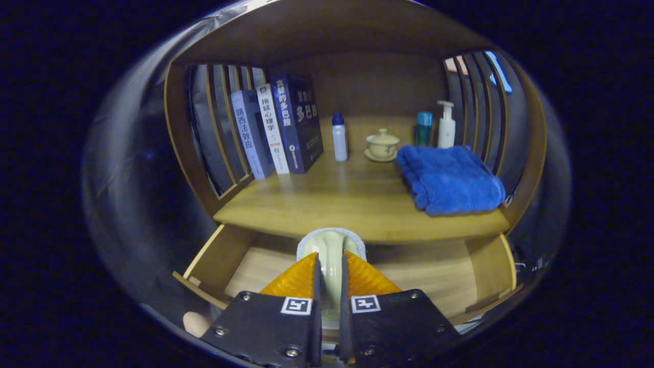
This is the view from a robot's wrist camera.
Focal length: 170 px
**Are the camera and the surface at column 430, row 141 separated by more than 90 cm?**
No.

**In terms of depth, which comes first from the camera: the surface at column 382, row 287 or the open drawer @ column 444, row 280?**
The surface at column 382, row 287.

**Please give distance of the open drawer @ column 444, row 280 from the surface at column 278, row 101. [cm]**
51 cm.

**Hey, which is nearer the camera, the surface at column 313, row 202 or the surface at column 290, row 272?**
The surface at column 290, row 272.

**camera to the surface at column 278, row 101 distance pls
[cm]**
29 cm.

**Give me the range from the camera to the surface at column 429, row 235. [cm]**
18 cm.

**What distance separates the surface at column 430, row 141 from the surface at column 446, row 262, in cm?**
38 cm.

